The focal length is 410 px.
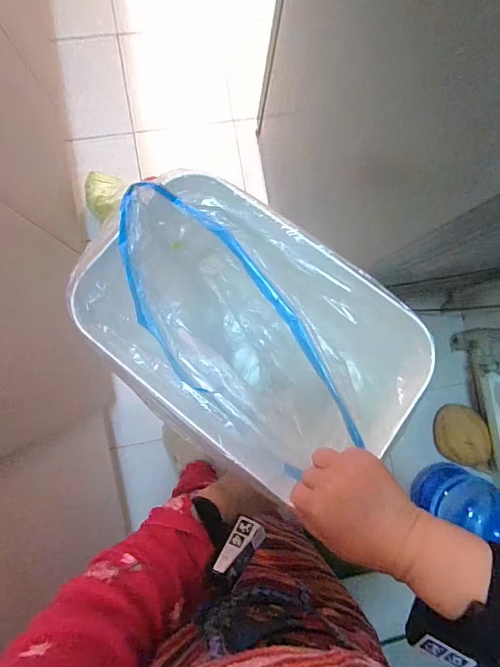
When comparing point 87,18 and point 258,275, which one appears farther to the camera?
point 87,18

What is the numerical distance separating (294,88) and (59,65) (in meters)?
0.707

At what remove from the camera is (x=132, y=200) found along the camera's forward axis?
15.41 inches

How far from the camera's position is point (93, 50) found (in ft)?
4.001

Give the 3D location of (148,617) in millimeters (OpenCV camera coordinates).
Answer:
(-80, 222, 317)

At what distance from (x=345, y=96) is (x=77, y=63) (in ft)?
2.651

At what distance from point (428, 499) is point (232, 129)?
122.5 centimetres

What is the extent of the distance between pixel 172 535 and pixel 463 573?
24.7 cm

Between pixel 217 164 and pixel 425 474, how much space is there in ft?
3.652

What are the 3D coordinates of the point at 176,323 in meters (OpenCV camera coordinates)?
(-0.079, -0.010, 0.434)

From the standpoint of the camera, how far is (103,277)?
0.409 metres

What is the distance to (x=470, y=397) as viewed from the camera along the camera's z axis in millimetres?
1244

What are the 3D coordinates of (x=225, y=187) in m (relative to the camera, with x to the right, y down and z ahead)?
(-0.025, -0.146, 0.408)

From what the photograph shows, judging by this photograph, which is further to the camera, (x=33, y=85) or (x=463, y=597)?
(x=33, y=85)

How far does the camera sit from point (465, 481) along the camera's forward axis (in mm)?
1100

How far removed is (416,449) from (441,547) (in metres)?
1.104

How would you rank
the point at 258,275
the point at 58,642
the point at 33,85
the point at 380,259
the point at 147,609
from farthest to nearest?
1. the point at 380,259
2. the point at 33,85
3. the point at 258,275
4. the point at 147,609
5. the point at 58,642

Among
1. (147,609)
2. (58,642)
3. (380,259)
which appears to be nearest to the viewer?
(58,642)

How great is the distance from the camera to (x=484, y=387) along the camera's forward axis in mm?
1110

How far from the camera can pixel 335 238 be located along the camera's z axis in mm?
1290

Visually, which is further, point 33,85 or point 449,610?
point 33,85

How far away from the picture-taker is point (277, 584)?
52.5 centimetres

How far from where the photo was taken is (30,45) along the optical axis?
3.631ft
